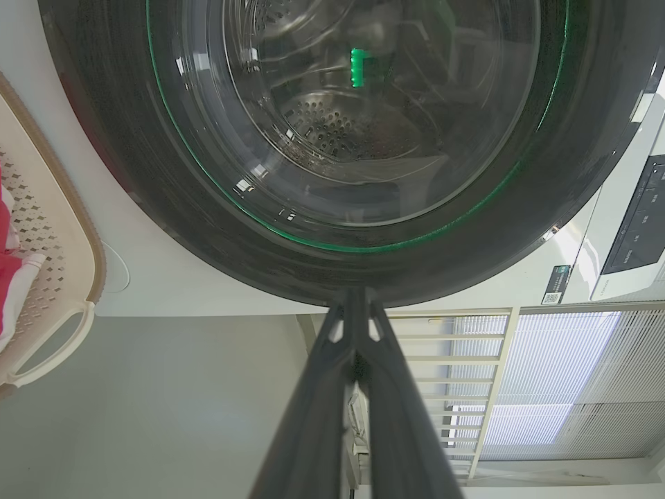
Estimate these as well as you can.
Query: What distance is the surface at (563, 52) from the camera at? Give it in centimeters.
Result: 25.2 cm.
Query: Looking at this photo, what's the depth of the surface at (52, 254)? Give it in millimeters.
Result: 411 mm.
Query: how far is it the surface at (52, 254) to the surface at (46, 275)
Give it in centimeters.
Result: 2.6 cm.
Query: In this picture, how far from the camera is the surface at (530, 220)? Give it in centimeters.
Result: 31.7 cm.
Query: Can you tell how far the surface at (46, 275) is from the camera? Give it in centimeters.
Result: 41.1 cm.
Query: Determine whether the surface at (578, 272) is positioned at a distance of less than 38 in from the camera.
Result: Yes.
